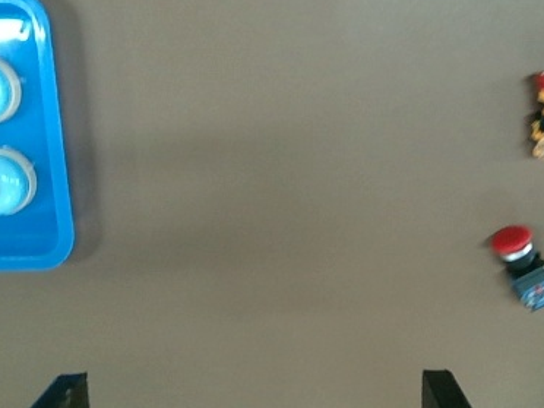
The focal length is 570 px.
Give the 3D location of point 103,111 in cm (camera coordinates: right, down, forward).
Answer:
(-16.1, -8.9, 54.3)

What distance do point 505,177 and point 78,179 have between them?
1.362ft

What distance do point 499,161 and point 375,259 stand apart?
0.15 m

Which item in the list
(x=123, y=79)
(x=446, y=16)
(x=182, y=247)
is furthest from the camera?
(x=182, y=247)

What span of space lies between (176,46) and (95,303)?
277 mm

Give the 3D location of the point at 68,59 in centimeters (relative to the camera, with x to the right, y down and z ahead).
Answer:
(-19.2, -13.7, 53.2)

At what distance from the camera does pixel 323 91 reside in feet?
1.72

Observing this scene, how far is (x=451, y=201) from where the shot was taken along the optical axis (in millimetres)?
543

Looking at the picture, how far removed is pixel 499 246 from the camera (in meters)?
0.53

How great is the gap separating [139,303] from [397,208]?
0.919ft

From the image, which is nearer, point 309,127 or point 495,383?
point 309,127

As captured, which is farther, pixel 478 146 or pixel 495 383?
pixel 495 383

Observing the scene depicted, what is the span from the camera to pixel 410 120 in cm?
52.5

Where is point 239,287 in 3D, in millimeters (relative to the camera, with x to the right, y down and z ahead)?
(-33, 84, 583)

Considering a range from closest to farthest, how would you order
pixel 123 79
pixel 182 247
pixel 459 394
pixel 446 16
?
pixel 459 394
pixel 446 16
pixel 123 79
pixel 182 247

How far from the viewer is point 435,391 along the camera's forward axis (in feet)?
0.45

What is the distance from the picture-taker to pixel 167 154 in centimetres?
55.0

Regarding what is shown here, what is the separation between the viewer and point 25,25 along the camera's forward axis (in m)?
0.52

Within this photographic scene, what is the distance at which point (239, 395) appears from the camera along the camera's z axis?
2.025 ft

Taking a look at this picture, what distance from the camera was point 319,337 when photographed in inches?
23.30

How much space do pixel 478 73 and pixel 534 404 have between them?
1.164ft

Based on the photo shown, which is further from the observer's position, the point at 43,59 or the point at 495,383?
the point at 495,383

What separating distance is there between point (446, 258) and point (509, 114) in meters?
0.15
